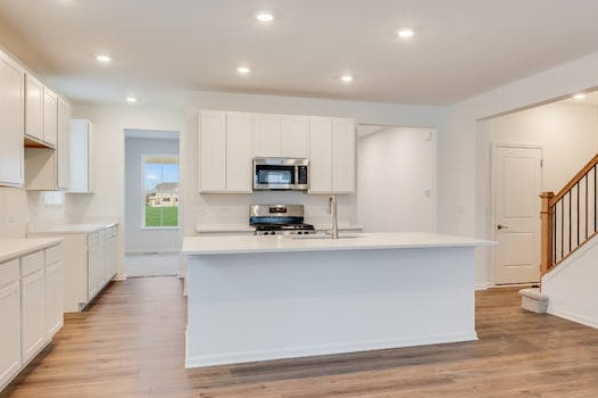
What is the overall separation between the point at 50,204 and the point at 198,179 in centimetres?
190

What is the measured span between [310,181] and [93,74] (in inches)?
109

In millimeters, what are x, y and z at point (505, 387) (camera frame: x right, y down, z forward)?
(1334, 1216, 2721)

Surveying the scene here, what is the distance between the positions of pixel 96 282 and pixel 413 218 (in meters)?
4.70

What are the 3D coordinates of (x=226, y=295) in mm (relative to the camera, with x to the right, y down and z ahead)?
(-528, 709, 3209)

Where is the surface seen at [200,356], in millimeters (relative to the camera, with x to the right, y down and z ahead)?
(-710, 1144, 3167)

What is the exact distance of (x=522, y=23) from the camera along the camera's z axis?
326 cm

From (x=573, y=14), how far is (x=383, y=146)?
5.31 meters

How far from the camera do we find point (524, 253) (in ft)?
20.1

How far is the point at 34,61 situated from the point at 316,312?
3.77m

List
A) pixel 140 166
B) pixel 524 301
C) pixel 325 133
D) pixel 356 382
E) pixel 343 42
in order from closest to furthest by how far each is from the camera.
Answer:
pixel 356 382
pixel 343 42
pixel 524 301
pixel 325 133
pixel 140 166

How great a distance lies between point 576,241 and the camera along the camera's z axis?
557cm

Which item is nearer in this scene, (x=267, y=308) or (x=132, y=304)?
(x=267, y=308)

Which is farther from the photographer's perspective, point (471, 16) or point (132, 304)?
point (132, 304)

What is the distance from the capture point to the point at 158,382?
114 inches

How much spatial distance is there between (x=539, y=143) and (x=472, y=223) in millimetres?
1761

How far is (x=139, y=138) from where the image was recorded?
32.8ft

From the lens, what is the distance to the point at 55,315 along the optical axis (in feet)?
12.4

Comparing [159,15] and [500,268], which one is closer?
[159,15]

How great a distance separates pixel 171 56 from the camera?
420 centimetres

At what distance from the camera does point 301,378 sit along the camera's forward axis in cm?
292

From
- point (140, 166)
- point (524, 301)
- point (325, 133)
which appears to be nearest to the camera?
point (524, 301)

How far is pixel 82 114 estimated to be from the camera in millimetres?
6564
